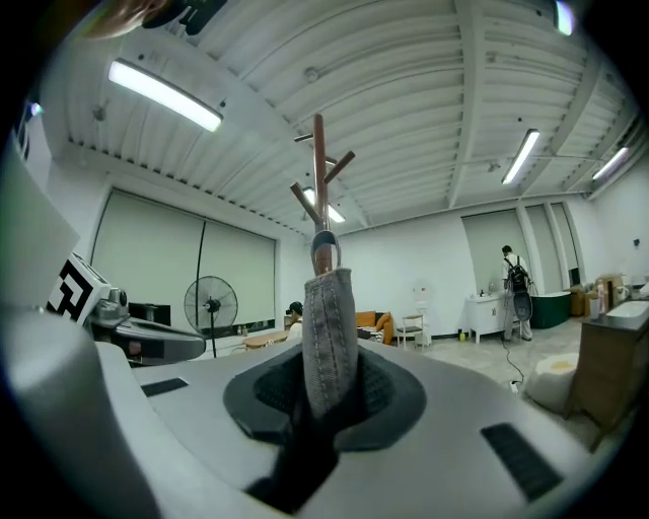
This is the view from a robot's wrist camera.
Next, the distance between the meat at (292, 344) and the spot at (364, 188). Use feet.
no meat in view
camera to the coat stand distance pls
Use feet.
1.3 ft
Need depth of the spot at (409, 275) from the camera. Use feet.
12.0 ft
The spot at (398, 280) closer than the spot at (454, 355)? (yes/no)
no
